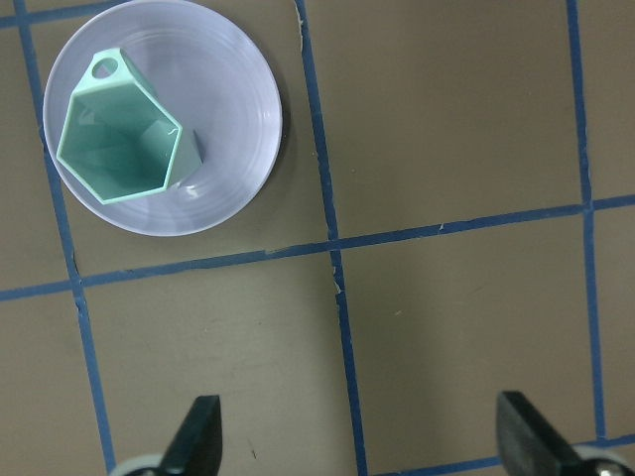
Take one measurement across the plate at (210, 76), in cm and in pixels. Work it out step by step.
Physical span ≈ 21.3 cm
Opposite edges: (43, 118), (281, 118)
Span in the image = 281 − 43 = 238 px
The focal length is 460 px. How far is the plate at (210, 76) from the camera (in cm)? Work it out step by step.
Distance from the camera = focal length × physical span / span in the image = 460 × 21.3 / 238 = 41.2 cm
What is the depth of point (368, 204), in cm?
44.0
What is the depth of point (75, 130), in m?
0.35
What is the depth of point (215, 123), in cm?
42.6
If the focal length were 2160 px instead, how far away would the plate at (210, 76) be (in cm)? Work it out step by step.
Distance from the camera = focal length × physical span / span in the image = 2160 × 21.3 / 238 = 193.3 cm
